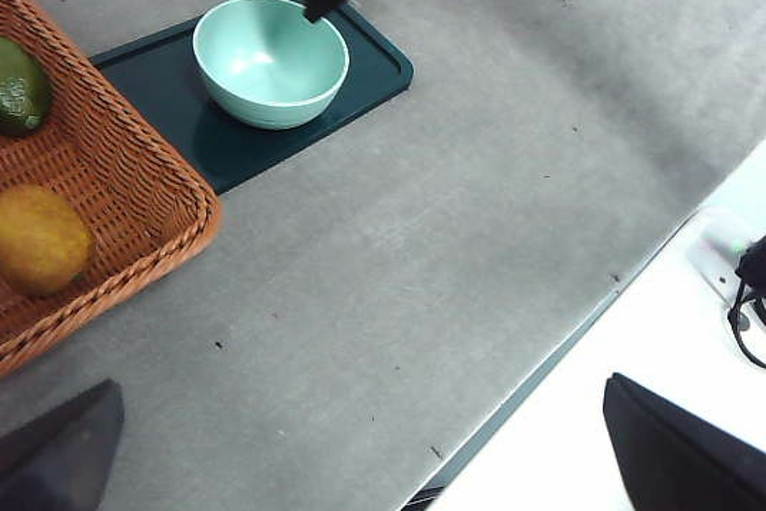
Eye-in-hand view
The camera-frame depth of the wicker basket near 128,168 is 44.6cm.
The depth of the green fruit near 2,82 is 43.4cm.
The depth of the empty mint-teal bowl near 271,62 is 57.1cm.
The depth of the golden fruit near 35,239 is 38.5cm.
